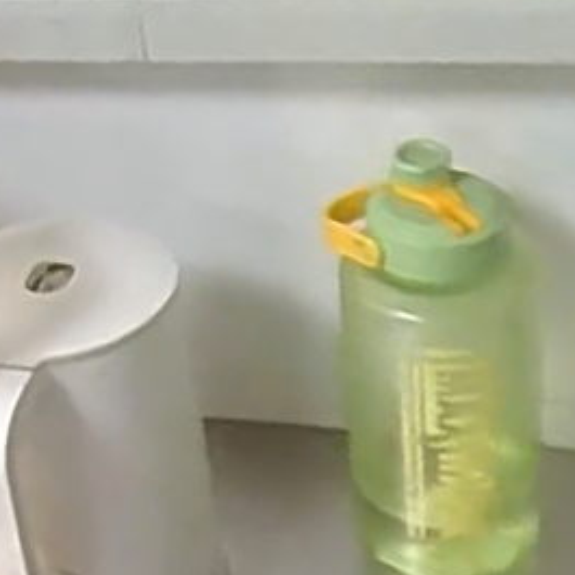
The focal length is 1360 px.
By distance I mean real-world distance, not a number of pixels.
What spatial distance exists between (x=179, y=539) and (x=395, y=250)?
8.70 inches

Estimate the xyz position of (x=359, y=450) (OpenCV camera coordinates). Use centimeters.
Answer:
(4.2, 9.7, 83.7)

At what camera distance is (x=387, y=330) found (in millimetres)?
765

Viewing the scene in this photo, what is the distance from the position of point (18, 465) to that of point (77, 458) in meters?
0.042

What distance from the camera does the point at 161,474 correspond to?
790mm

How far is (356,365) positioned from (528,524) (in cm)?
17.6

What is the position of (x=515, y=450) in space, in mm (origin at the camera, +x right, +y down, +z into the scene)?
(135, 96, 841)

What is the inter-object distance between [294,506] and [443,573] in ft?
0.345

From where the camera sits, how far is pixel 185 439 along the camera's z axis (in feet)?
2.626

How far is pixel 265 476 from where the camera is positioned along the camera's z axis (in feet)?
2.964

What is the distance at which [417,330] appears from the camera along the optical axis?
764 millimetres

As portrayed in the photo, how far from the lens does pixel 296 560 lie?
35.92 inches

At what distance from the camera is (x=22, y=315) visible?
2.432ft

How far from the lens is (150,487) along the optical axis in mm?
786

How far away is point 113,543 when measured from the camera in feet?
2.577

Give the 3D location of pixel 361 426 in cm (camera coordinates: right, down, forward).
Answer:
(4.3, 8.1, 82.3)
